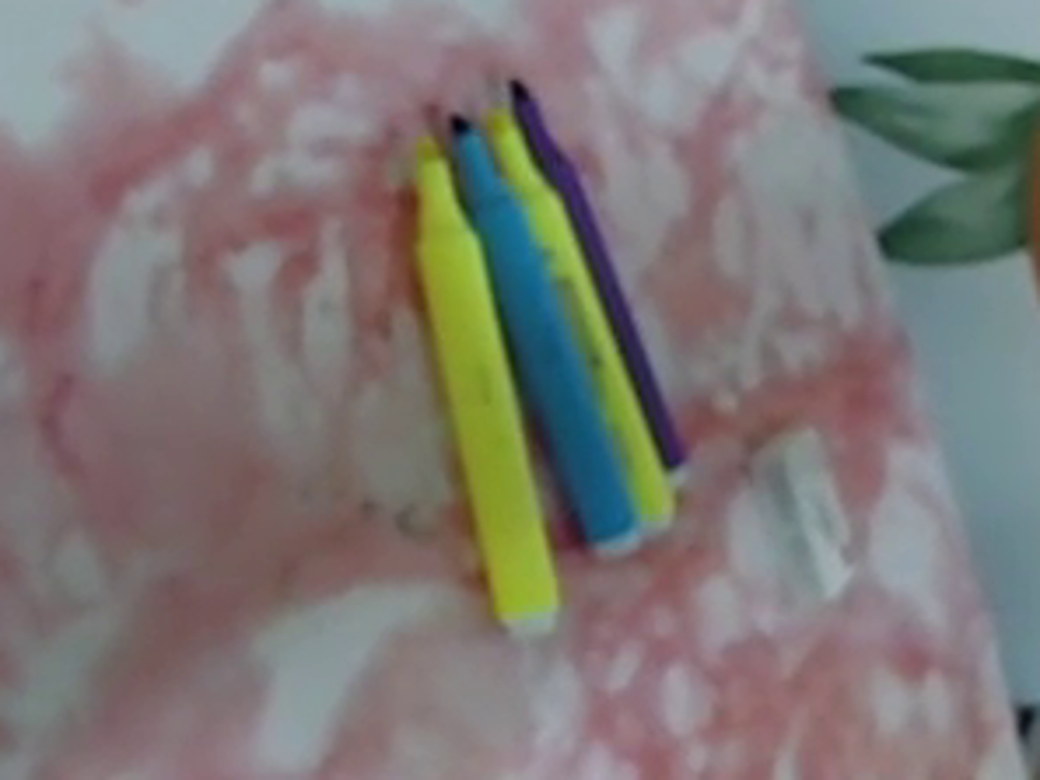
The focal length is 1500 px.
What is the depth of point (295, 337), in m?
0.325
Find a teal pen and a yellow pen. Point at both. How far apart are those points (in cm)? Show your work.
Teal pen: pixel (534, 320), depth ≈ 38.0 cm
Yellow pen: pixel (446, 253), depth ≈ 35.9 cm
Gap across the image ≈ 2.6 cm
Depth gap = 38.0 - 35.9 = 2.1 cm
Distance = √(gap across the image² + depth gap²) = √(2.6² + 2.1²) = 3.3 cm
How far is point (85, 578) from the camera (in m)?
0.265
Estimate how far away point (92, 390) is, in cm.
27.5
